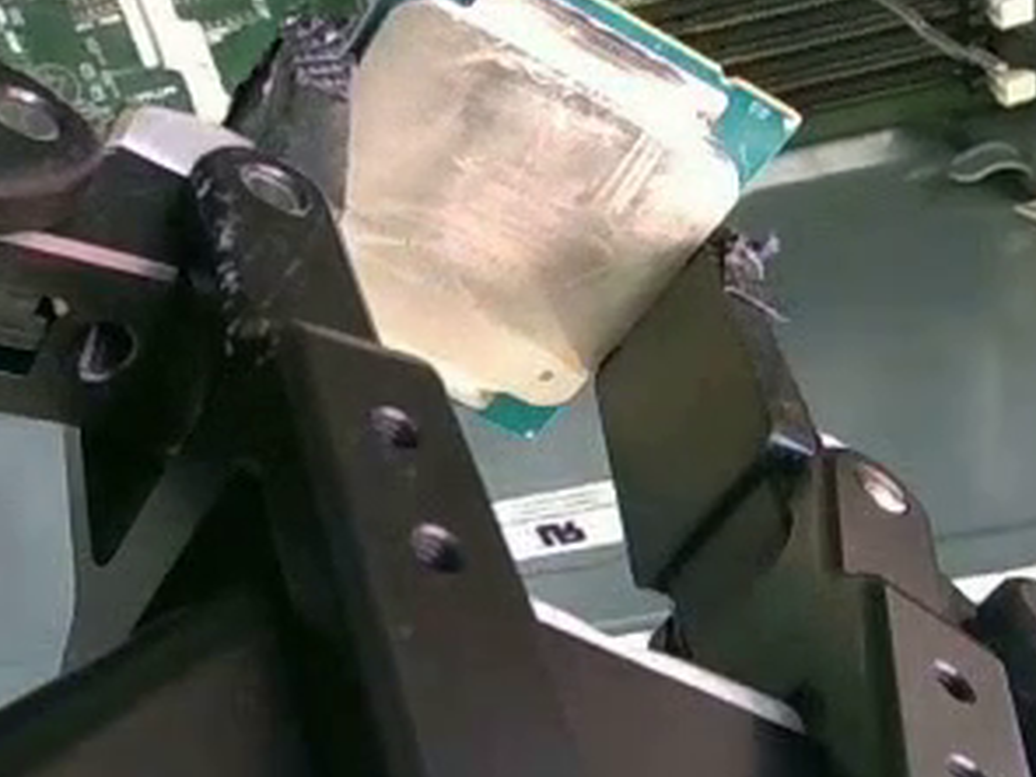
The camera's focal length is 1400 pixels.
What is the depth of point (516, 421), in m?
0.165
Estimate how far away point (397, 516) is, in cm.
8.0
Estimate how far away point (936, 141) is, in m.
0.333
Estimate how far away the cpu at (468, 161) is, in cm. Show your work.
Actual span ≈ 4.1 cm
Edge pixels: (346, 89), (666, 278)
Span in pixels = √((666 − 346)² + (278 − 89)²) = 372 px
Distance = focal length × actual span ÷ span in pixels = 1400 × 4.1 ÷ 372 = 15.4 cm
